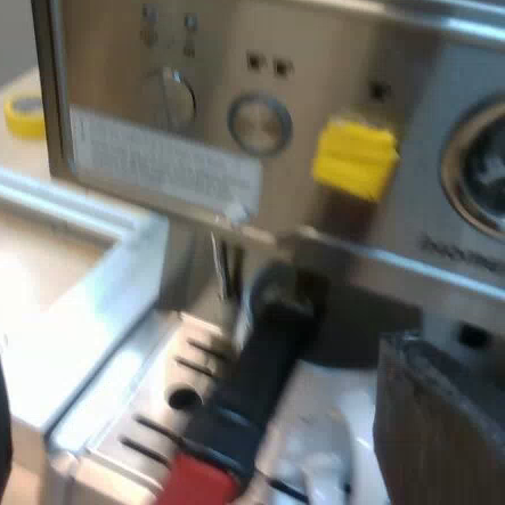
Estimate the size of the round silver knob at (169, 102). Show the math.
Real size: about 1.9 cm
Endpoints: (159, 70), (179, 130)
Size in pixels = sqrt((179 - 159)^2 + (130 - 70)^2) = 63 px
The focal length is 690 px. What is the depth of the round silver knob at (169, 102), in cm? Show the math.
Depth = focal length * real size / size in pixels = 690 * 1.9 / 63 = 20.8 cm
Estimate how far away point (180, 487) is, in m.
0.22
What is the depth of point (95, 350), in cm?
43.3
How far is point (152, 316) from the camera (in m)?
0.46
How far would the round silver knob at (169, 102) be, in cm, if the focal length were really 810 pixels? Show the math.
Depth = focal length * real size / size in pixels = 810 * 1.9 / 63 = 24.4 cm
